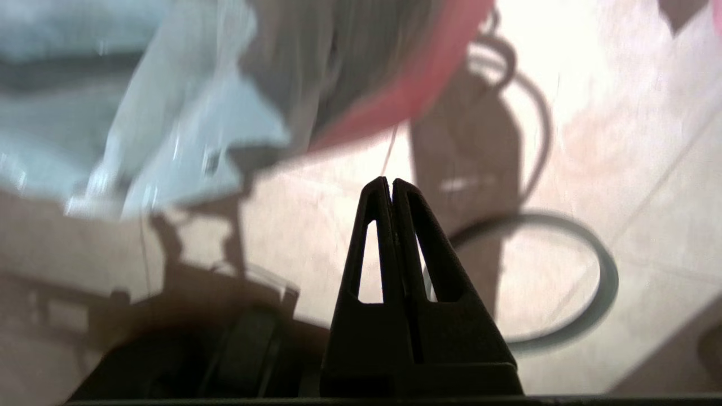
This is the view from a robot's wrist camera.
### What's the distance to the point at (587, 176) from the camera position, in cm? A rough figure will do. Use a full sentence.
In this image, the depth of the point at (587, 176) is roughly 38 cm.

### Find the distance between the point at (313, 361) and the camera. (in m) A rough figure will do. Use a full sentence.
The point at (313, 361) lies at roughly 0.59 m from the camera.

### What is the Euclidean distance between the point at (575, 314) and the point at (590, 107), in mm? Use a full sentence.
The distance separating the point at (575, 314) and the point at (590, 107) is roughly 287 mm.

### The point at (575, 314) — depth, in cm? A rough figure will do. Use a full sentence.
Looking through the camera, the point at (575, 314) is about 48 cm away.

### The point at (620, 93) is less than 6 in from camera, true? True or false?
False.

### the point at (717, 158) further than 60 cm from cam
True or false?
False.

